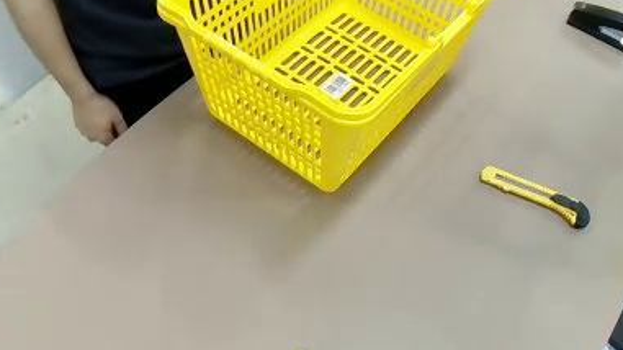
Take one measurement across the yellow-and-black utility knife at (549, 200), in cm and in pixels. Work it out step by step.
True span ≈ 14.3 cm
Edges: (485, 168), (589, 220)
Apparent span = √((589 − 485)² + (220 − 168)²) = 116 px
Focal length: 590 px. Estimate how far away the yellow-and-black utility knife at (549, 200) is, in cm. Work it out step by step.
Distance = focal length × true span ÷ apparent span = 590 × 14.3 ÷ 116 = 72.7 cm
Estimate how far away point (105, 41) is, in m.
0.772
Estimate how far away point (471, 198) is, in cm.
69.2
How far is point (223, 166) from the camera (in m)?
0.666
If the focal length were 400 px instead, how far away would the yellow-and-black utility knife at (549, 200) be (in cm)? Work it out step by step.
Distance = focal length × true span ÷ apparent span = 400 × 14.3 ÷ 116 = 49.3 cm
